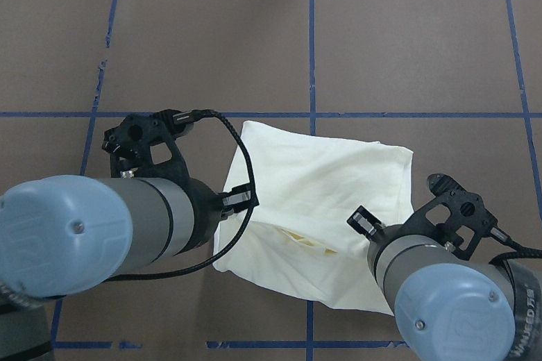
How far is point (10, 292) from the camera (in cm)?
33.3
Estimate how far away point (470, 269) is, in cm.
36.0
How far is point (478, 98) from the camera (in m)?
0.92
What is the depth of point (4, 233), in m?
0.30
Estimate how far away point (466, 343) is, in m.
0.33
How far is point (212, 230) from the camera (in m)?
0.48
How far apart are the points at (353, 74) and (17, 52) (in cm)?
65.1
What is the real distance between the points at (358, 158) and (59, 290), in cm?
59.0
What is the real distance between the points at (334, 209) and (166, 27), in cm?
50.7
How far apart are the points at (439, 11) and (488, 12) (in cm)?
10.0
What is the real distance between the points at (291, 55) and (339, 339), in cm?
53.0
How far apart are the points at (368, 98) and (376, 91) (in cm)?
2.4
